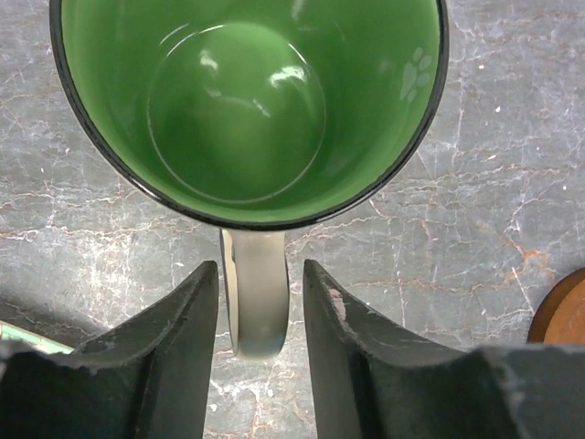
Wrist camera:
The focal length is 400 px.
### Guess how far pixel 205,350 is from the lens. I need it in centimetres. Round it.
Around 11 centimetres

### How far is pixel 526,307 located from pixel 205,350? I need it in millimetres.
Around 211 millimetres

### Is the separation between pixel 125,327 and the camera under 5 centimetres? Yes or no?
No

